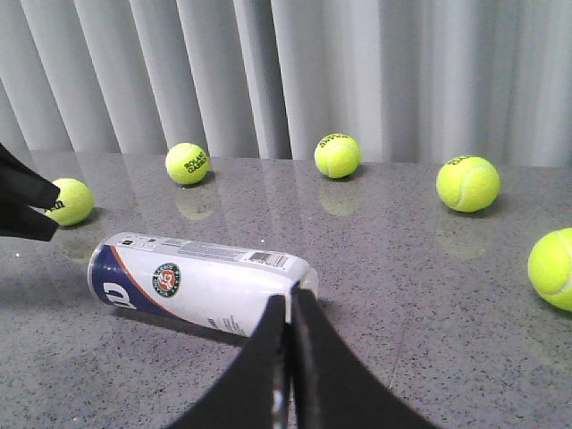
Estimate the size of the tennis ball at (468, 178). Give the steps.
Real size: about 6.4 cm
Edge pixels: (468, 155), (468, 212)
Size in pixels = 212 - 155 = 57 px
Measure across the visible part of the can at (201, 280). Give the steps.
Real size: about 7.0 cm
Edge pixels: (196, 324), (207, 243)
Size in pixels = sqrt((207 - 196)^2 + (324 - 243)^2) = 82 px
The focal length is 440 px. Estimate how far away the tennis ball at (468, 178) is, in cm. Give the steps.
Distance from the camera = focal length * real size / size in pixels = 440 * 6.4 / 57 = 49.4 cm
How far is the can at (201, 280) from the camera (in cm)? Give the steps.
Distance from the camera = focal length * real size / size in pixels = 440 * 7.0 / 82 = 37.6 cm
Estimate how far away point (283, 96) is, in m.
0.772
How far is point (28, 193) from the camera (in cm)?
39.5
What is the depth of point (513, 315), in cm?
36.8
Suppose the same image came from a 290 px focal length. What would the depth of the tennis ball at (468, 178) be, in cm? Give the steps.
Distance from the camera = focal length * real size / size in pixels = 290 * 6.4 / 57 = 32.6 cm
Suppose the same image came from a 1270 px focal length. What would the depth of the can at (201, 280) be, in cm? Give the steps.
Distance from the camera = focal length * real size / size in pixels = 1270 * 7.0 / 82 = 108.4 cm
